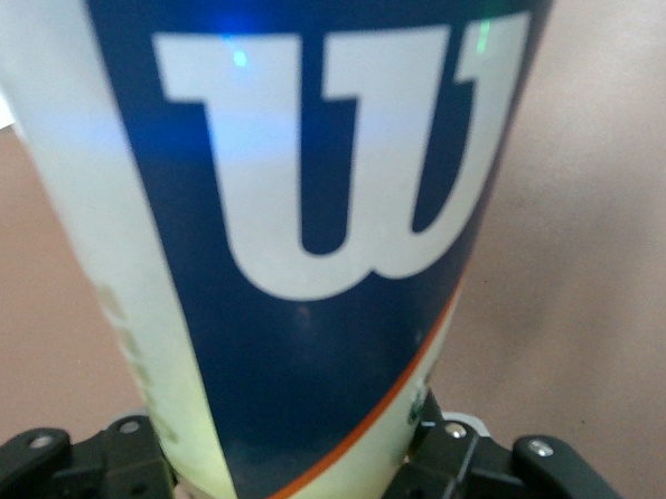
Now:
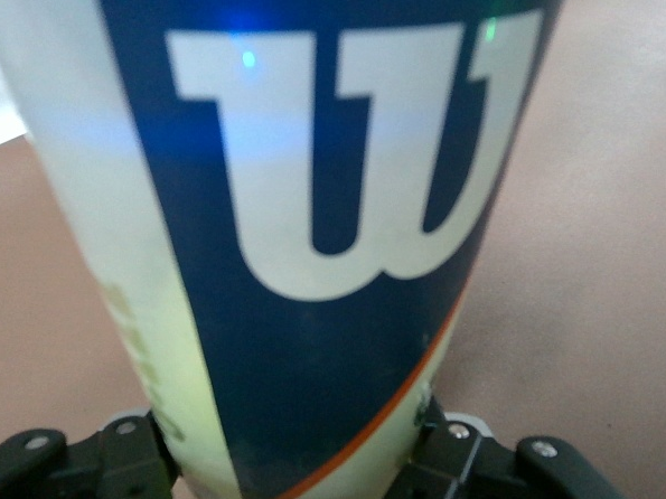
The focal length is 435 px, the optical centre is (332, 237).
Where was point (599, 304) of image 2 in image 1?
[577, 302]
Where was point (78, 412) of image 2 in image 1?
[71, 423]
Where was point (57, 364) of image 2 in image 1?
[47, 374]
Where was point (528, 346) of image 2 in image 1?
[509, 345]
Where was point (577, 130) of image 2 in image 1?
[559, 121]
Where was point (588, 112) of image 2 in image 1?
[571, 101]
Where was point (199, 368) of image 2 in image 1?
moved
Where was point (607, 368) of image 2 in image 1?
[582, 365]
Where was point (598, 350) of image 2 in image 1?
[574, 348]
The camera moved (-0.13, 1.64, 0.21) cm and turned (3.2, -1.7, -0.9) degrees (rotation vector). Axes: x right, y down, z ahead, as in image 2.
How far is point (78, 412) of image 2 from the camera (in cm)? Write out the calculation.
In image 1: (71, 423)
Lens distortion: small
Without the rotation = (71, 423) rotated by (-3.2, 1.7, 0.9) degrees = (79, 445)
Disparity in y = 445 - 412 = 33 px
Pixels from centre = 445 - 237 = 208 px
Depth = (focal length * move down - pixels from centre * move ahead) / disparity = (435 * 1.64 - 208 * 0.21) / 33 = (713.4 - 43.68) / 33 = 669.72 / 33 = 20.3 cm
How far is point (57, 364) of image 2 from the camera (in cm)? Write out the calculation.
In image 1: (47, 374)
Lens distortion: small
Without the rotation = (47, 374) rotated by (-3.2, 1.7, 0.9) degrees = (58, 394)
Disparity in y = 394 - 364 = 30 px
Pixels from centre = 394 - 237 = 157 px
Depth = (focal length * move down - pixels from centre * move ahead) / disparity = (435 * 1.64 - 157 * 0.21) / 30 = (713.4 - 32.97) / 30 = 680.43 / 30 = 22.7 cm
